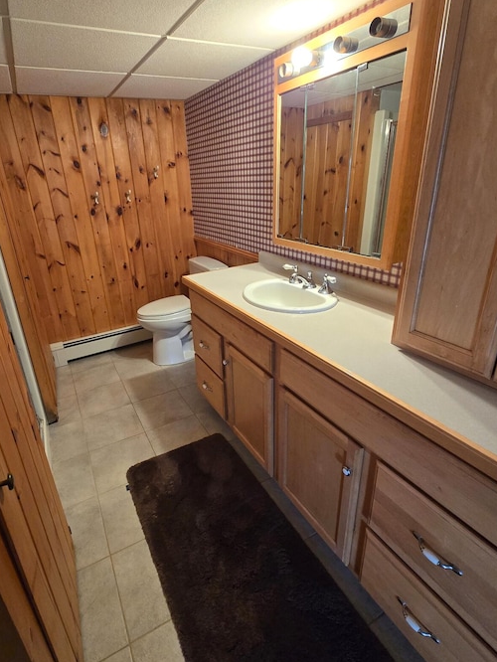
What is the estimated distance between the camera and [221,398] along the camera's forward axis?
1.92m

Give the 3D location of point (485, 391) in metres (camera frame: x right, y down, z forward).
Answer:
(0.60, 0.15, 0.95)

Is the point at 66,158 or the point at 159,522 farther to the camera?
the point at 66,158

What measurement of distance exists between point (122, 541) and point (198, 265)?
6.40ft

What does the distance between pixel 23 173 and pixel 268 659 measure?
2.93 metres

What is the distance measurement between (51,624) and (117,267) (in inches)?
96.2

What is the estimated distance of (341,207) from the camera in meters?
1.59

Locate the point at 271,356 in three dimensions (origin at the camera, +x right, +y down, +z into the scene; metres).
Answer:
(0.08, 0.10, 1.38)

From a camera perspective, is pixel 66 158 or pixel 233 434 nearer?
pixel 233 434

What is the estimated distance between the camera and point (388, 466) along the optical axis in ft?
3.25

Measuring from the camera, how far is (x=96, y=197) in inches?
102

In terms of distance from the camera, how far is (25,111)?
2186mm

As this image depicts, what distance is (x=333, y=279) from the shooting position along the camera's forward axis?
5.26ft

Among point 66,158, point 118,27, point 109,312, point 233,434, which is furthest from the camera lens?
point 109,312

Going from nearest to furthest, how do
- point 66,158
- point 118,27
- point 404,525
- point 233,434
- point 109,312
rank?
point 404,525 < point 118,27 < point 233,434 < point 66,158 < point 109,312

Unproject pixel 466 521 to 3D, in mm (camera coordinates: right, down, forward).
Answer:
(476, 418, 826)

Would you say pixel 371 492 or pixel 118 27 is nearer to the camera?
pixel 371 492

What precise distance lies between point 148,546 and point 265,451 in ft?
2.03

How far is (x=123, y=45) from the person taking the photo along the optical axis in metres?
1.48

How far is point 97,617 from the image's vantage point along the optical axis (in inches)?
47.8

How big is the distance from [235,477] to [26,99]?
2713mm

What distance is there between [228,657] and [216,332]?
4.01ft

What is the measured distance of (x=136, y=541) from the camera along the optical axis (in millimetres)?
1461
